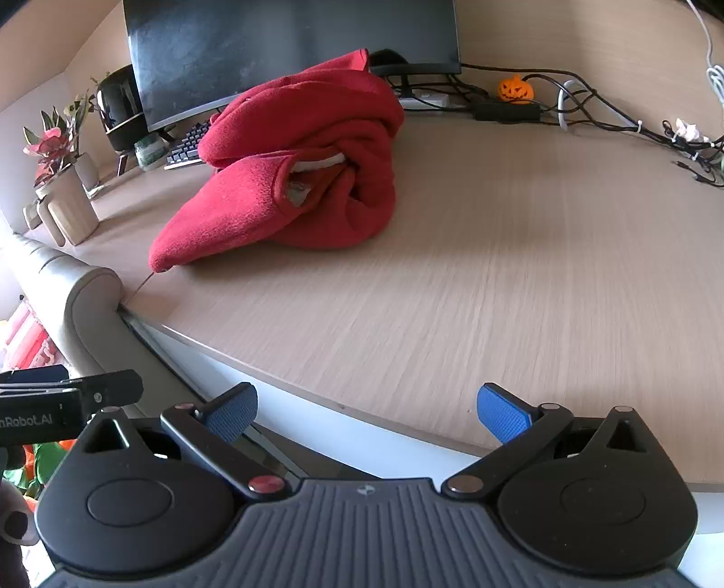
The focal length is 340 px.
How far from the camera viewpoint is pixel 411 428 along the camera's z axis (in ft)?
0.539

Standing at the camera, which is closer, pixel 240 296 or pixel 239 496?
pixel 239 496

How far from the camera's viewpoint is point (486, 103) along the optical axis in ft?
1.429

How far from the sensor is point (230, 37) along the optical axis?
1.381ft

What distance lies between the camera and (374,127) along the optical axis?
292mm

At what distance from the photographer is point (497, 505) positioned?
51 millimetres

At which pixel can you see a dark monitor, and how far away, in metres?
[289,49], 0.419 metres

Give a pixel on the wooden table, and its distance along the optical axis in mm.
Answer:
[497,271], 227 mm

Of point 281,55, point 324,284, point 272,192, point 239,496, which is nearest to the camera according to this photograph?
point 239,496

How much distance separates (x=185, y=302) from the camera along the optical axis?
0.264 metres

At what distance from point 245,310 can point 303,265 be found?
0.058 m

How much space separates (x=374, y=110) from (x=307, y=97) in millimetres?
70

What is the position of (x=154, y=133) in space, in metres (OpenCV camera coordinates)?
(-0.515, -0.425, 0.621)

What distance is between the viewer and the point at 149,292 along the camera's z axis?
0.286 meters

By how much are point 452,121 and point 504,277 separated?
366mm

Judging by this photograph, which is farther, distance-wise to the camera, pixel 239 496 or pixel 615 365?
pixel 615 365

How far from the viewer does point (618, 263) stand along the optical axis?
0.694 ft

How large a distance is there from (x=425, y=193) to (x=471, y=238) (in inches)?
3.36

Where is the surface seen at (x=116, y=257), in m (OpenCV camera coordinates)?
(-0.335, -0.070, 0.360)
